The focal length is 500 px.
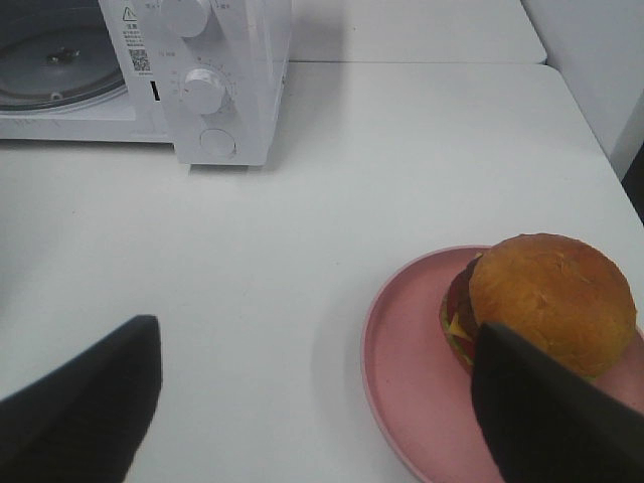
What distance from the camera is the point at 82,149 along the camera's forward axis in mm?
563

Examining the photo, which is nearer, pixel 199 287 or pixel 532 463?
pixel 532 463

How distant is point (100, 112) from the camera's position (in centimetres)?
53.3

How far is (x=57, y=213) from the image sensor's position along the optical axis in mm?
494

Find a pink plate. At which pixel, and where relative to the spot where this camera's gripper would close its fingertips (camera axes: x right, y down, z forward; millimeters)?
[408, 347], offset (63, 61, 253)

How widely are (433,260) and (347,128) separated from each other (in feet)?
0.750

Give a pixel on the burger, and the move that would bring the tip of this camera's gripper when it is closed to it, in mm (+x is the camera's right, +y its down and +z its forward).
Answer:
(548, 300), offset (132, 14, 176)

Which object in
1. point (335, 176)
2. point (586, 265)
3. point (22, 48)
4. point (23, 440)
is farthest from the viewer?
point (22, 48)

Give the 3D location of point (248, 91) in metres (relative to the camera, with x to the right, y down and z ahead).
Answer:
(-0.068, -0.121, 0.460)

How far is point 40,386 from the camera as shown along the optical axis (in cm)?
7.8

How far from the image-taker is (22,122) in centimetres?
53.1

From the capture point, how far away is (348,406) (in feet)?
1.154

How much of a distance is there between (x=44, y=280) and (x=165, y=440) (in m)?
0.192

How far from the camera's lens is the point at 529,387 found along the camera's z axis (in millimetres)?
101

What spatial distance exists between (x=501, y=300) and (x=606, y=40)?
399 millimetres

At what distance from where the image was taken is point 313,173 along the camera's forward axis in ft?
1.731

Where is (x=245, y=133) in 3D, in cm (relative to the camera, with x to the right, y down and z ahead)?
(-7.6, -8.8, 49.4)

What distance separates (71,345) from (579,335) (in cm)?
35.5
